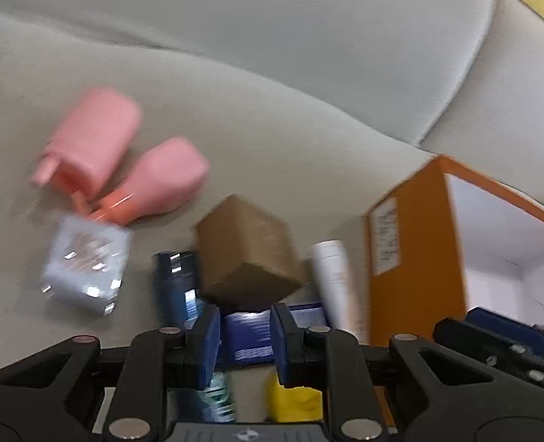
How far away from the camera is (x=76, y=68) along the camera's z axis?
33.3 cm

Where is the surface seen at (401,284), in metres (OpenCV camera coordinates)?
(0.103, 0.050, 0.303)

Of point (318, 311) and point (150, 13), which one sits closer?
point (318, 311)

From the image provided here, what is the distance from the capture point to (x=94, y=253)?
209 mm

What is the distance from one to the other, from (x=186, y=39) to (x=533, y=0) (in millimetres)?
547

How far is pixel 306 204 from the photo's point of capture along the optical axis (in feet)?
1.224

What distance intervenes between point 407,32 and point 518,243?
0.292 m

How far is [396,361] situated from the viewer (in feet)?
0.295

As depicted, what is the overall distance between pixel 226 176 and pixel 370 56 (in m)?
0.252

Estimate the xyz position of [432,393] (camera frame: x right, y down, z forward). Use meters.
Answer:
(0.032, 0.034, 0.069)

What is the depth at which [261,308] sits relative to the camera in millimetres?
262

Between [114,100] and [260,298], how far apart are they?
0.175 metres

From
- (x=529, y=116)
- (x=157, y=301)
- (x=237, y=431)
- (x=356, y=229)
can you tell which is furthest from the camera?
(x=529, y=116)

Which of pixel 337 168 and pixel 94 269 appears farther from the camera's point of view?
pixel 337 168

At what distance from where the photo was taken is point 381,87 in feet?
1.591

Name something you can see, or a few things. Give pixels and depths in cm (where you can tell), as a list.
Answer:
- brown carton (245, 255): 23.1 cm
- clear case (86, 263)
- white tube (332, 279): 29.1 cm

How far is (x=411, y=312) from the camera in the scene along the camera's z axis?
0.926ft

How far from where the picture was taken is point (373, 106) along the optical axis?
1.652ft
